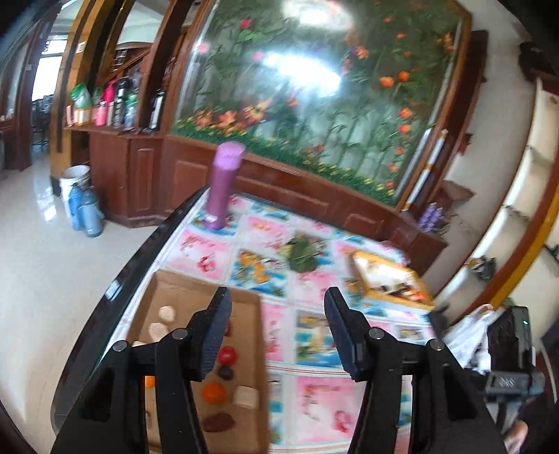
Looking at this photo, would you say the spot at pixel (443,166) is nearer to the camera than the spot at pixel (411,268)? (Y/N) Y
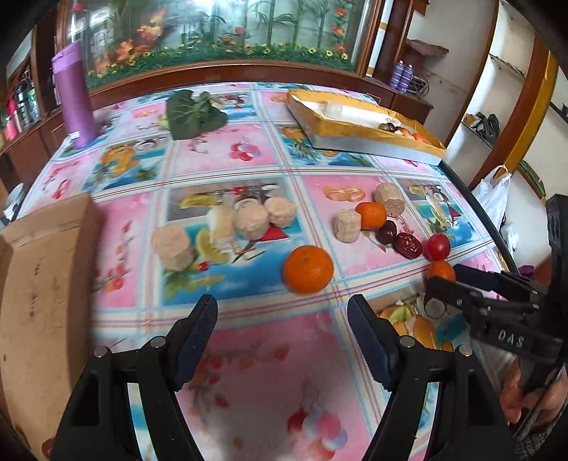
Looking at this photo, would you say the spot at pixel (346,362) is nearer to the camera than the spot at pixel (173,362)? (Y/N) N
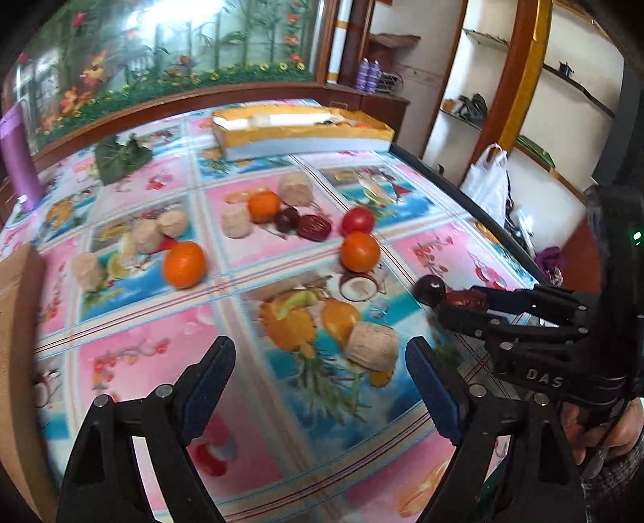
Looking at this photo, would you say the spot at pixel (471,123) is nearer to the camera than the spot at pixel (501,230)? (Y/N) N
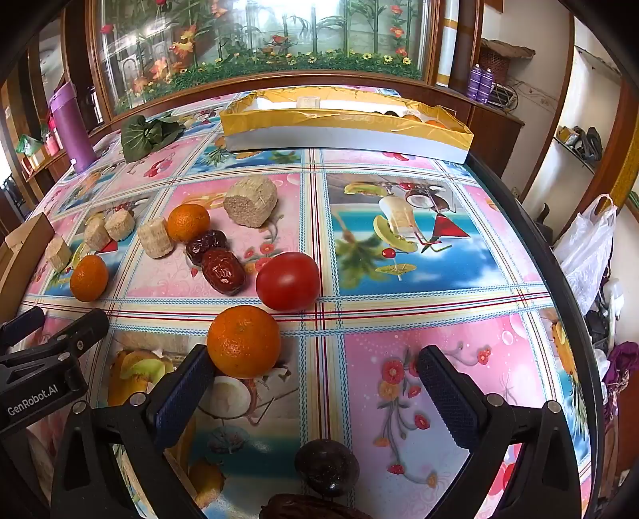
Looking at this photo, would you say the spot at pixel (447,434) is nearer to the camera than the spot at pixel (188,149)? (Y/N) Y
